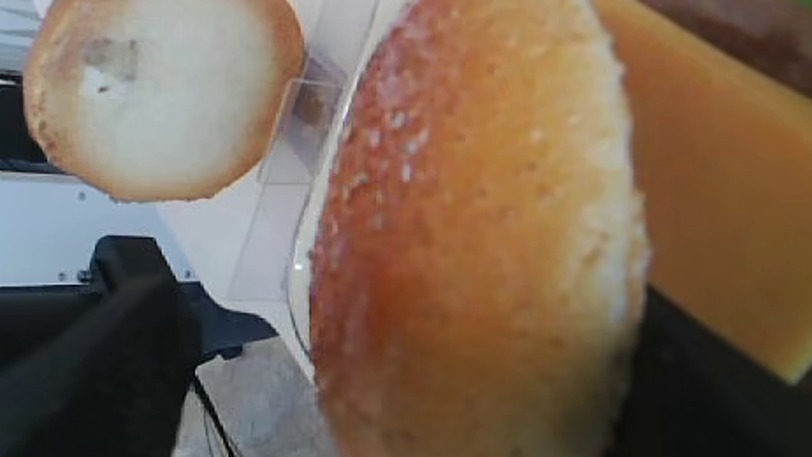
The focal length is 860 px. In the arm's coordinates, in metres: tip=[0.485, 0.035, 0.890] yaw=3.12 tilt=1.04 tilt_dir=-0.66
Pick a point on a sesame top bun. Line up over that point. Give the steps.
Sesame top bun: pixel (478, 238)
Where the gripper would land: (760, 324)
Error right in the image ~ 0.029 m, after correcting for the viewing angle (in raw pixels, the point is left of the landing spot)
Error up in the image ~ 0.012 m
Image right, in the arm's axes = (cos(yaw), sin(yaw)) = (cos(3.12), sin(3.12)) = (-1.000, 0.022)
Image up, in the arm's axes = (-sin(yaw), cos(yaw)) = (-0.022, -1.000)
Move = error right * image right + error up * image up = 0.029 * (-1.000, 0.022) + 0.012 * (-0.022, -1.000) = (-0.029, -0.011) m
New position = tip + move = (0.485, 0.035) + (-0.029, -0.011) = (0.456, 0.024) m
Length of the move = sqrt((-0.029)**2 + (-0.011)**2) = 0.031 m
Lined up before moving (within 0.02 m)? 0.031 >= 0.02, so no
